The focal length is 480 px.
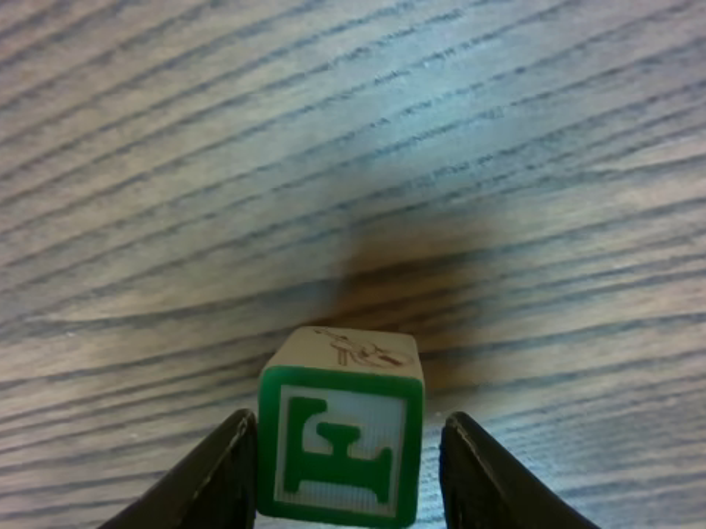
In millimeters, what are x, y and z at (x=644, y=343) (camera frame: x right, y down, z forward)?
(67, 18, 110)

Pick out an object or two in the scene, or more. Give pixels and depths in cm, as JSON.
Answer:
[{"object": "green-framed letter", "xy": [341, 451], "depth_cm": 8.1}]

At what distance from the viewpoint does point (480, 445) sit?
3.02 inches

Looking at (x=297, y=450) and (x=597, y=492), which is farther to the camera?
(x=597, y=492)

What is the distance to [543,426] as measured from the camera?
114 millimetres

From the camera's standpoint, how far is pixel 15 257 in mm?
119

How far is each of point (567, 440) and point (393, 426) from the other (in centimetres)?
5.7

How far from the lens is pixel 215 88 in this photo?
112mm

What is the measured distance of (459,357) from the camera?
0.372 ft

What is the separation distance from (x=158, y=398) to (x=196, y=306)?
0.087 ft

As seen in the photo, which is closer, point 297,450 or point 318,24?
point 297,450

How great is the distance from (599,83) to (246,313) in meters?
0.097

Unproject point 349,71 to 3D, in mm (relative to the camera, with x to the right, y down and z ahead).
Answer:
(-1, -44, 109)

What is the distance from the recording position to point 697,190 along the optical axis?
4.17 inches

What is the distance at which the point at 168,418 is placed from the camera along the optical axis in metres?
0.120

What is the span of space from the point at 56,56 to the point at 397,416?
0.115m

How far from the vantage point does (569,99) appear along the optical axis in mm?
106
